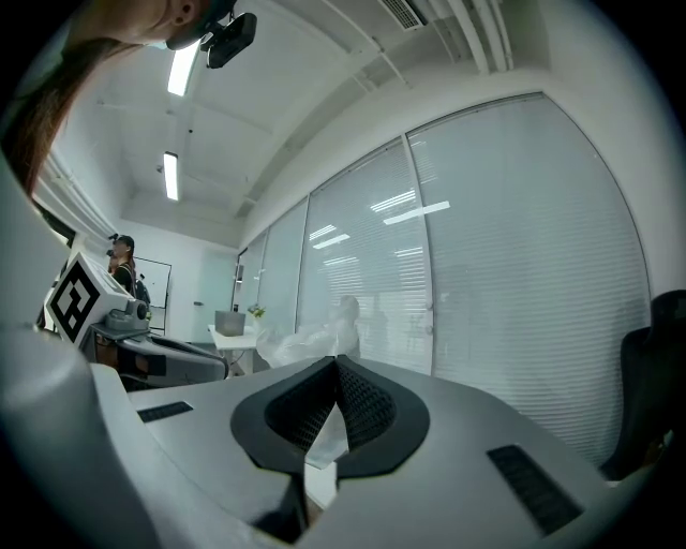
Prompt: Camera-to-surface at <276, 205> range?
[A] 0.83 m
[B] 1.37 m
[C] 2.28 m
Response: C

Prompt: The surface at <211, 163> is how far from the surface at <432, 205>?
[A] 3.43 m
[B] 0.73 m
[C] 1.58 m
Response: A

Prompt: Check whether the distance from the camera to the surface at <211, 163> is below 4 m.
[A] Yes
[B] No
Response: A

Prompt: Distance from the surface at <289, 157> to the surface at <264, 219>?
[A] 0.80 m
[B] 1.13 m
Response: B

